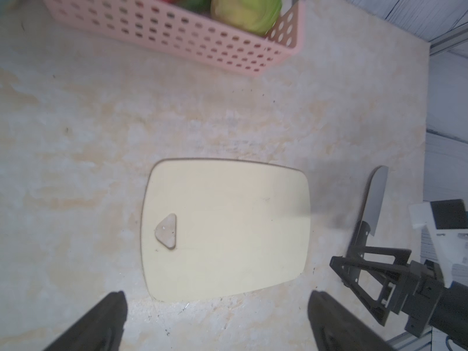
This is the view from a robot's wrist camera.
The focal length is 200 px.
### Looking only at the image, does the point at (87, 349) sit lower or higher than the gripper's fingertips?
Lower.

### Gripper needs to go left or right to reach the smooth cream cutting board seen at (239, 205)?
Right.

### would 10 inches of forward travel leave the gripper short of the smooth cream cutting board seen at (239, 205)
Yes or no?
No.

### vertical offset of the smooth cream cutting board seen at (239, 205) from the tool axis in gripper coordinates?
Down: 3.3 inches.

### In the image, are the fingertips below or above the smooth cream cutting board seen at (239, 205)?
Below.

